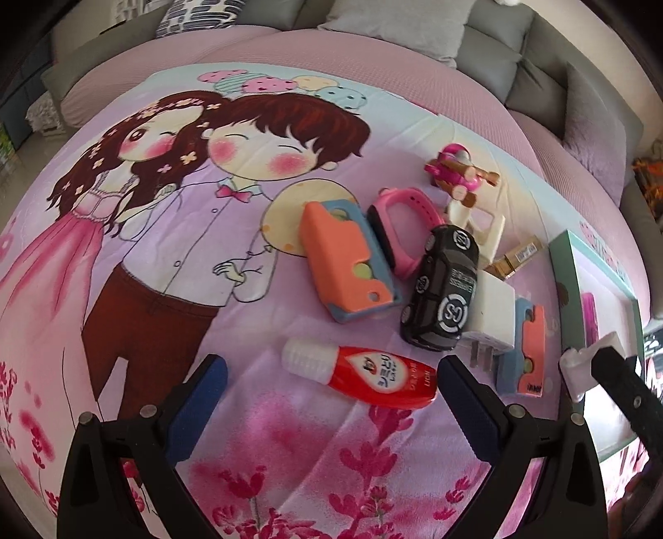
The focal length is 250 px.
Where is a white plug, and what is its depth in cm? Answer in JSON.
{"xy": [495, 319], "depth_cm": 12.7}
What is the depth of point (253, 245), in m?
0.14
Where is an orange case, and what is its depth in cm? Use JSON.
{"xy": [346, 265], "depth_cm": 12.9}
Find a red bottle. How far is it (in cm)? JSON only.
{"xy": [368, 373], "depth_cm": 10.7}
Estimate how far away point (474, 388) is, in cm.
7.9
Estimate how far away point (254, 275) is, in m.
0.14
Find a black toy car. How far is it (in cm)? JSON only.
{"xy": [443, 290], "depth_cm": 11.8}
